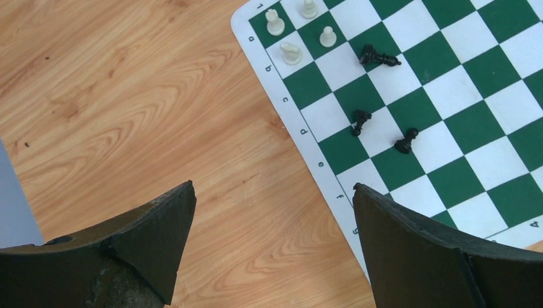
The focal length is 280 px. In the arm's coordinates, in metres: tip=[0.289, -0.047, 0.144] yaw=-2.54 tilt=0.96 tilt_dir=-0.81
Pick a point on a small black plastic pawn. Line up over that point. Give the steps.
Small black plastic pawn: pixel (362, 115)
Where the gripper would land: (302, 180)
Error right in the picture ≈ 0.057 m
Error up in the picture ≈ 0.062 m
Picture right, in the arm's axes = (cos(yaw), sin(yaw)) = (cos(-2.54), sin(-2.54)) = (-0.824, -0.566)
Picture up, in the arm's axes = (-sin(yaw), cos(yaw)) = (0.566, -0.824)
Move = error right · picture right + error up · picture up = 0.057 · (-0.824, -0.566) + 0.062 · (0.566, -0.824) = (-0.012, -0.083) m
Target = tip + move = (0.289, -0.047) + (-0.012, -0.083) = (0.277, -0.130) m
Length of the move = √((-0.012)² + (-0.083)²) = 0.084 m
Lined up before moving (within 0.02 m)? 0.084 ≥ 0.02, so no
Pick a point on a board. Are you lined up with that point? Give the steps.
Board: pixel (460, 92)
Where the gripper would land: (302, 180)
Error right in the picture ≈ 0.144 m
Error up in the picture ≈ 0.083 m
Picture right, in the arm's axes = (cos(yaw), sin(yaw)) = (cos(-2.54), sin(-2.54)) = (-0.824, -0.566)
Picture up, in the arm's axes = (-sin(yaw), cos(yaw)) = (0.566, -0.824)
Move = error right · picture right + error up · picture up = 0.144 · (-0.824, -0.566) + 0.083 · (0.566, -0.824) = (-0.072, -0.150) m
Target = tip + move = (0.289, -0.047) + (-0.072, -0.150) = (0.217, -0.197) m
Length of the move = √((-0.072)² + (-0.150)²) = 0.166 m
Lined up (within 0.02 m)? 0.166 ≥ 0.02, so no
